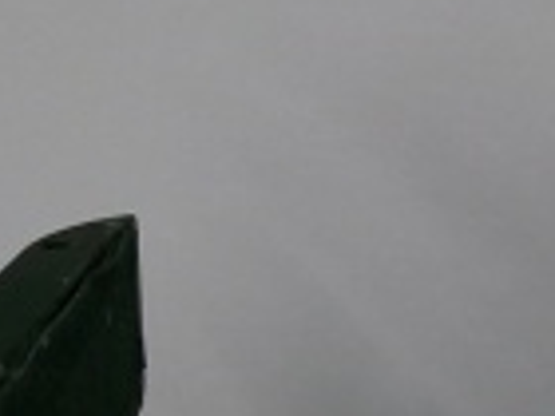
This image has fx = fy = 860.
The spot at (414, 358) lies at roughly 0.16 meters from the camera.
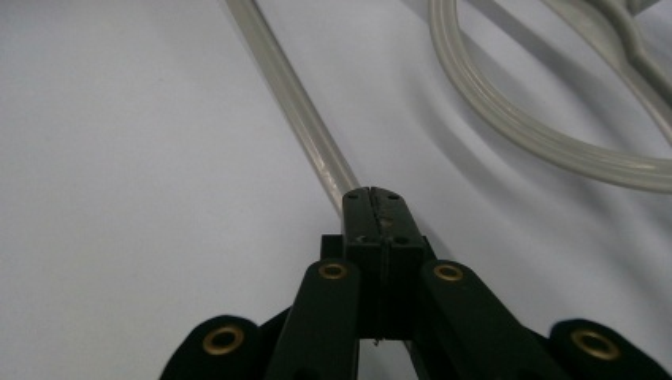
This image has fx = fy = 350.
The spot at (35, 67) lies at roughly 0.15 meters from the camera.
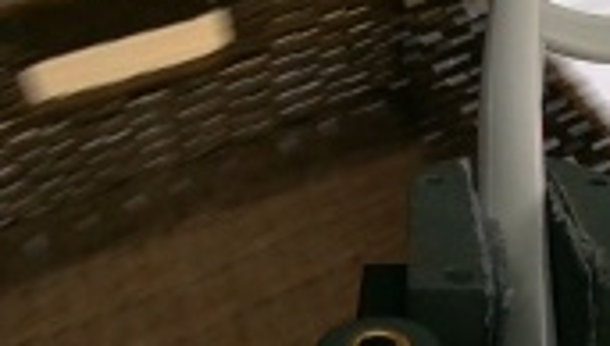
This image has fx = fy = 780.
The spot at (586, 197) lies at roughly 0.09 meters from the camera.
